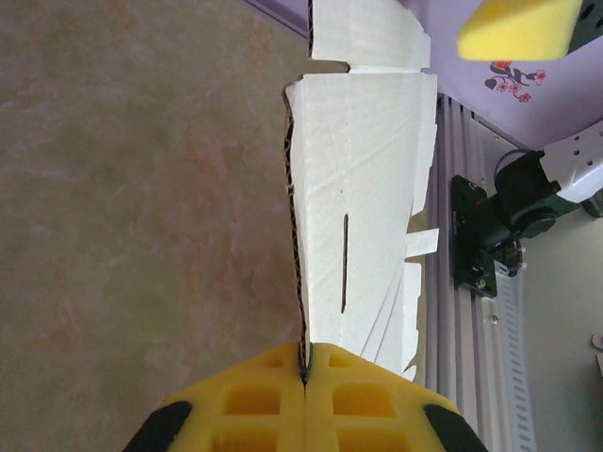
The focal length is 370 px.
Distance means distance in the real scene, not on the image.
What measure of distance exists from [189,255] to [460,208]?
1.344 feet

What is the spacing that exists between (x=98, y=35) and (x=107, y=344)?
1.140ft

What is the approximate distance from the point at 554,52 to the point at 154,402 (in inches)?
12.90

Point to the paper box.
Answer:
[363, 188]

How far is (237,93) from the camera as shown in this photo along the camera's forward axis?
18.77 inches

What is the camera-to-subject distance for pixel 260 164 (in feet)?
1.45

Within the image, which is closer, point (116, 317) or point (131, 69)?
point (116, 317)

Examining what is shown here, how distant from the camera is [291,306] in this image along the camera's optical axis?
0.38 m

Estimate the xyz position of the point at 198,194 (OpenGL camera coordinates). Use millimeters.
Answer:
(-107, 32, -384)

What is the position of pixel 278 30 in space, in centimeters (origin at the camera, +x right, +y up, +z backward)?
(-3.6, 30.7, -57.9)

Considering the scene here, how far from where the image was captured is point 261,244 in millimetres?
392

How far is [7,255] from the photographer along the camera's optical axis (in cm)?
28.6

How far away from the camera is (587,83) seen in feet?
2.17

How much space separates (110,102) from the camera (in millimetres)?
387

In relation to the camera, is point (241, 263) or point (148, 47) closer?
point (241, 263)

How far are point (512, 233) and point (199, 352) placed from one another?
1.354 ft

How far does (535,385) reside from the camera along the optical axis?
0.48 metres

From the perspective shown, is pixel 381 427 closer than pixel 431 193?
Yes
